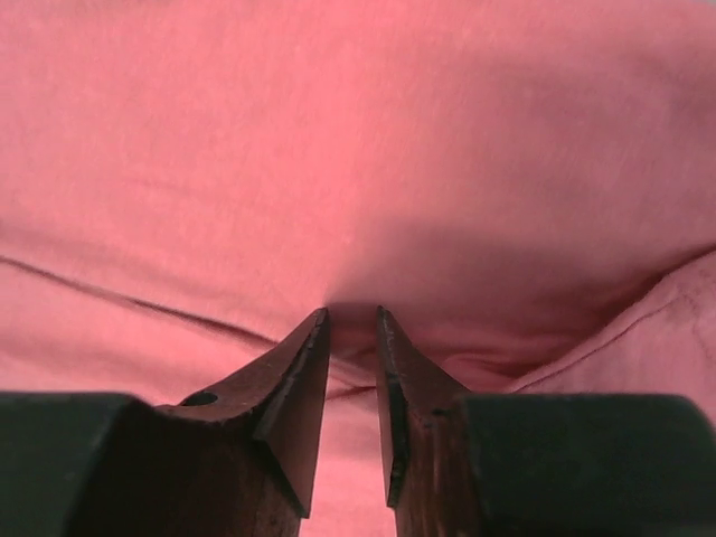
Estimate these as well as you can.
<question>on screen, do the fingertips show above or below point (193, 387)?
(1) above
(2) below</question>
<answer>1</answer>
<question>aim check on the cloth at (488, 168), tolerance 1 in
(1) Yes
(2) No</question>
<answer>2</answer>
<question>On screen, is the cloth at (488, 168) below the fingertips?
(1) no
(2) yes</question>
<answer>1</answer>
